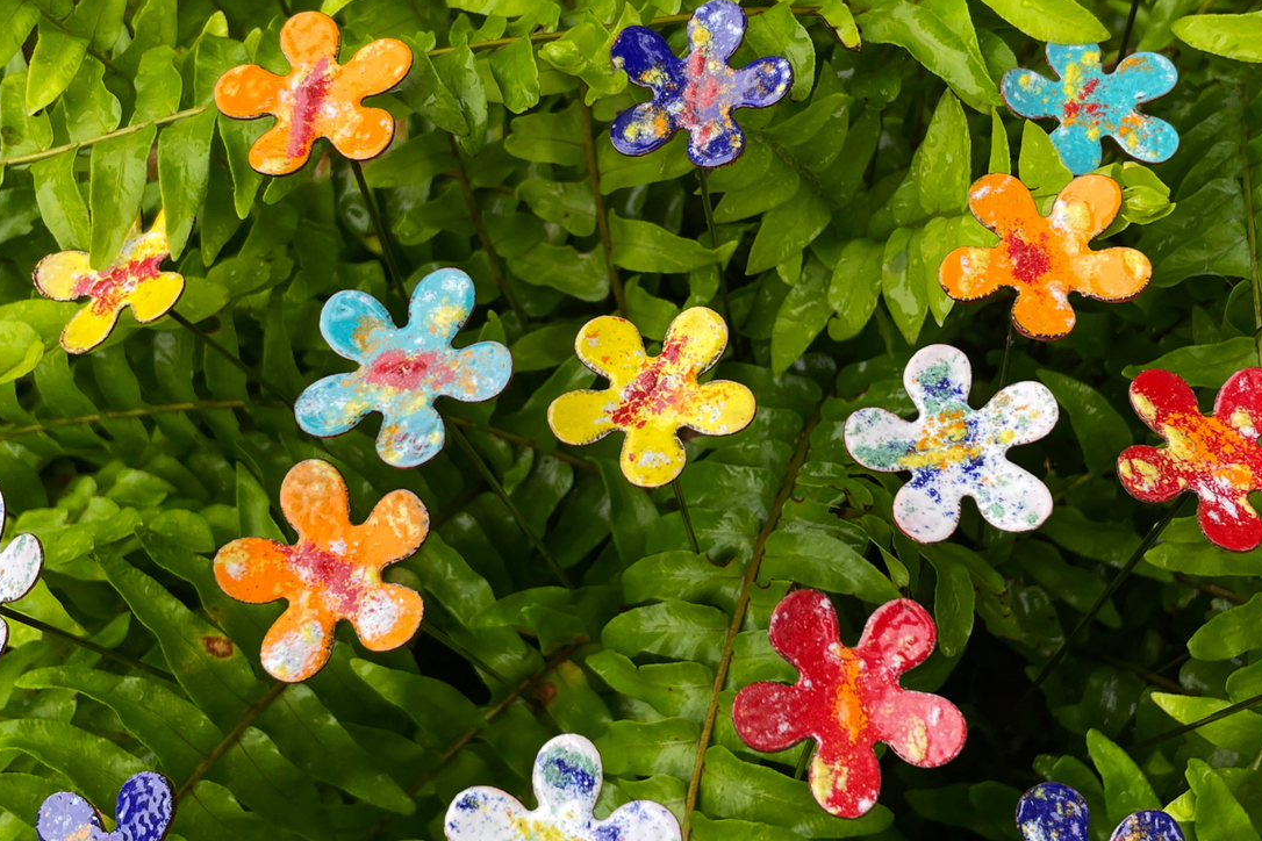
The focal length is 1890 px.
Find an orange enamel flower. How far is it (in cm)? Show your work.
Location: (1045, 252)
Opposite edges: (943, 260), (1144, 254)
Apparent size = sqrt((1144 - 943)^2 + (260 - 254)^2) = 201 px
True size: about 3.8 cm
Distance from the camera = focal length * true size / apparent size = 1890 * 3.8 / 201 = 35.7 cm
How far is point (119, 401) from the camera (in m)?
0.441
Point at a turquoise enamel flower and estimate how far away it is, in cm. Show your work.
Location: (403, 368)
Opposite edges: (305, 429), (474, 304)
Apparent size = sqrt((474 - 305)^2 + (429 - 304)^2) = 210 px
True size: about 4.0 cm
Distance from the camera = focal length * true size / apparent size = 1890 * 4.0 / 210 = 36.0 cm
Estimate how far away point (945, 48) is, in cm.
40.4
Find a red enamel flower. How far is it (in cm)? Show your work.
Location: (850, 698)
Opposite edges: (768, 629), (943, 764)
Apparent size = sqrt((943 - 768)^2 + (764 - 629)^2) = 221 px
True size: about 3.9 cm
Distance from the camera = focal length * true size / apparent size = 1890 * 3.9 / 221 = 33.4 cm
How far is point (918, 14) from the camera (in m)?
0.407
